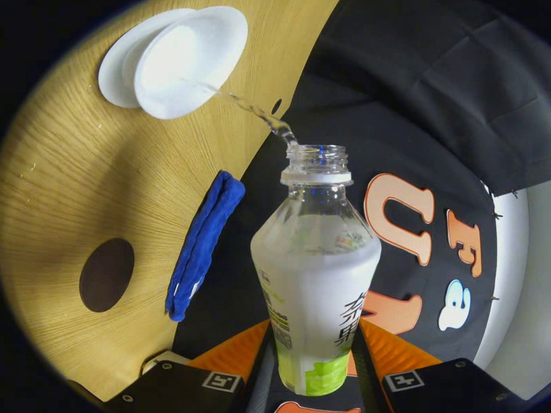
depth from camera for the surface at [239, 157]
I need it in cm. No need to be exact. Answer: 49 cm
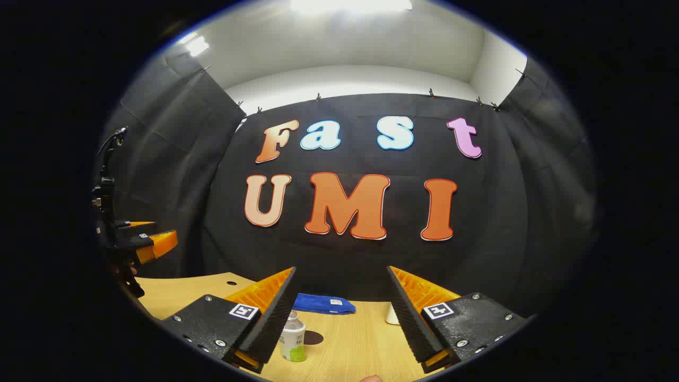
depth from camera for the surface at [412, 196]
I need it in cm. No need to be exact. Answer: 64 cm
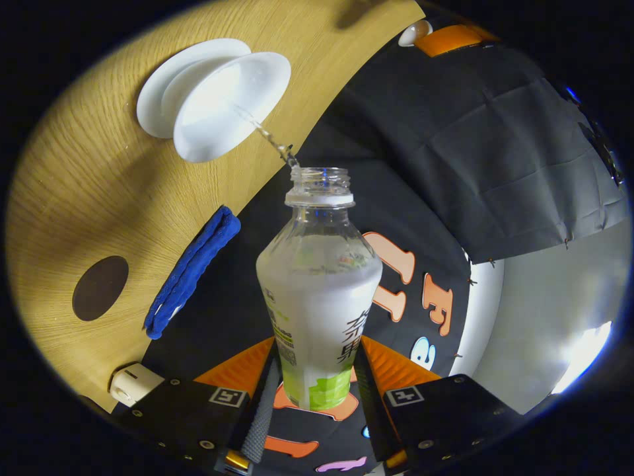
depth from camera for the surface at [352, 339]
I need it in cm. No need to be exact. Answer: 9 cm
